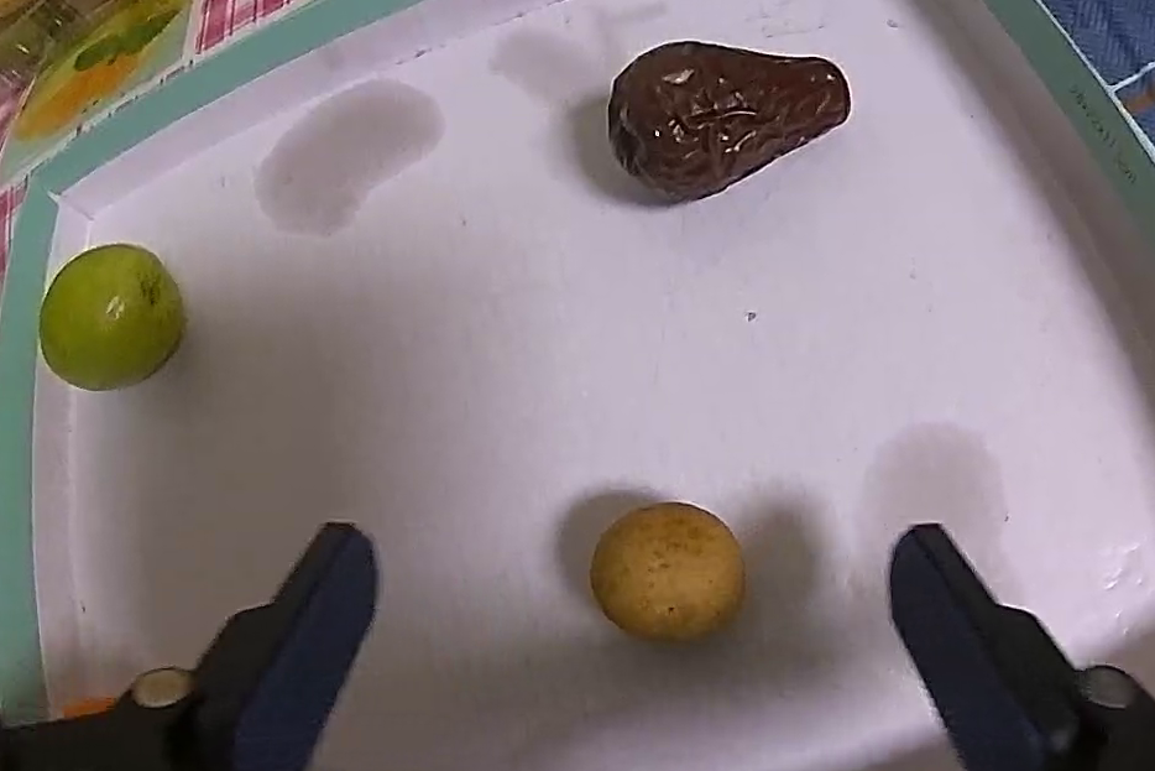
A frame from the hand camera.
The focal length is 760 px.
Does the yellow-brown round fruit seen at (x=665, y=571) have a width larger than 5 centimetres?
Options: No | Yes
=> No
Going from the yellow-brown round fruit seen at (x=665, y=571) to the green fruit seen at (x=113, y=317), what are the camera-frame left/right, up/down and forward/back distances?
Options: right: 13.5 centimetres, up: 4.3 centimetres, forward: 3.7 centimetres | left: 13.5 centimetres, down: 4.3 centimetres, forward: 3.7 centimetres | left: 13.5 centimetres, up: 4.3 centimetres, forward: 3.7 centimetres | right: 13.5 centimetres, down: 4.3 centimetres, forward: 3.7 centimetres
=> left: 13.5 centimetres, up: 4.3 centimetres, forward: 3.7 centimetres
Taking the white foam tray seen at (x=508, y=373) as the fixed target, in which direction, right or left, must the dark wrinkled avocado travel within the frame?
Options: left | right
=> left
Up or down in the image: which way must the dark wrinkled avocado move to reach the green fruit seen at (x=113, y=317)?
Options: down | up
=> down
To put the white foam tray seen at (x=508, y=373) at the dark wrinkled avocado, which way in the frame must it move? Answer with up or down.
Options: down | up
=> up
